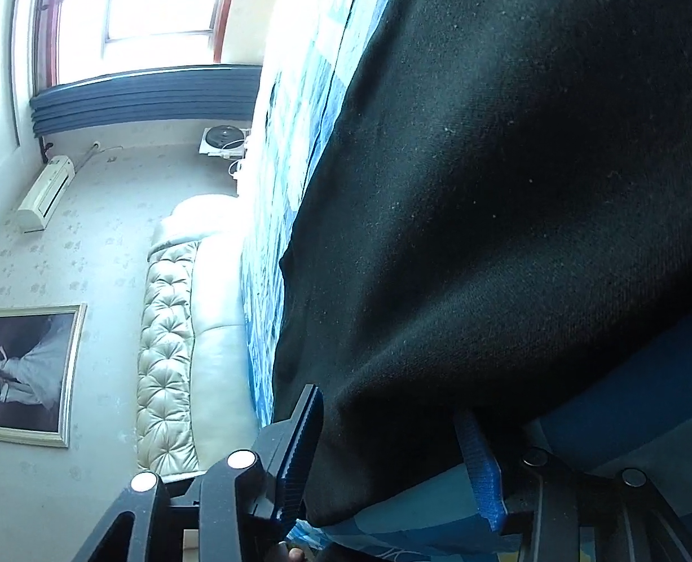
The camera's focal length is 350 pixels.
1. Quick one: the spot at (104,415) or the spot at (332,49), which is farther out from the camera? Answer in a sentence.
Measured from the camera, the farther of the spot at (332,49) and the spot at (104,415) is the spot at (104,415).
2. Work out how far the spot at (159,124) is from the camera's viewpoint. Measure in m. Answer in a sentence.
The camera sees the spot at (159,124) at a depth of 2.46 m.
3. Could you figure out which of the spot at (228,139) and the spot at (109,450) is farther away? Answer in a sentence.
Measured from the camera, the farther of the spot at (228,139) and the spot at (109,450) is the spot at (228,139).
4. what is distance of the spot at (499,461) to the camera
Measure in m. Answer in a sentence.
Relative to the camera, the spot at (499,461) sits at a depth of 0.07 m.
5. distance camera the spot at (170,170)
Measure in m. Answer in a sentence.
The estimated depth of the spot at (170,170) from the camera is 2.37 m.
